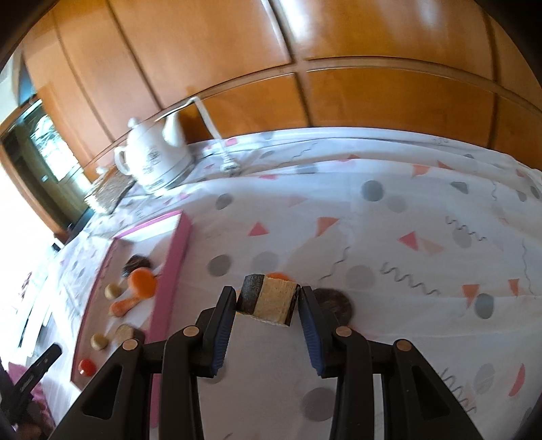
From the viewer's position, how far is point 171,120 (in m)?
0.360

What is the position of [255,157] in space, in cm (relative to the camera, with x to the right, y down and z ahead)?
(-2.0, -15.3, 38.7)

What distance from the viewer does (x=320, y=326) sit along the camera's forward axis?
0.253 feet

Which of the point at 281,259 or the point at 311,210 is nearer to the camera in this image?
the point at 281,259

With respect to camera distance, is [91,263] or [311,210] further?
[91,263]

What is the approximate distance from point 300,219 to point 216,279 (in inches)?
4.83

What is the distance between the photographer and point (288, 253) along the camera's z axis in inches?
8.94

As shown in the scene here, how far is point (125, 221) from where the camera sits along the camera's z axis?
0.422m

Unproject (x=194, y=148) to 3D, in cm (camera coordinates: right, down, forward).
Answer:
(-18.2, -22.5, 48.1)

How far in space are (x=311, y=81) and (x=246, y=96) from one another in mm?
136

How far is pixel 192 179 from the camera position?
0.420 m

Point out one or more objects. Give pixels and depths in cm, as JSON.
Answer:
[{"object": "fruit chunk", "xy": [268, 300], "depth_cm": 10.4}, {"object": "dark fruit", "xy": [334, 301], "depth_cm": 15.8}, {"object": "pink tray", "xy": [176, 257], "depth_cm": 25.4}, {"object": "tablecloth", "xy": [390, 237], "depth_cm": 20.0}]

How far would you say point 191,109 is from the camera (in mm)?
414

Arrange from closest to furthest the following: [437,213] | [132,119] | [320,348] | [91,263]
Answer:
1. [320,348]
2. [437,213]
3. [132,119]
4. [91,263]

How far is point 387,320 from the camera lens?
150 millimetres

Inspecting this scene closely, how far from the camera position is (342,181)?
261 millimetres

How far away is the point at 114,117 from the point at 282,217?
723mm

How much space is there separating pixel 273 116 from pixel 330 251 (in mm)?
306
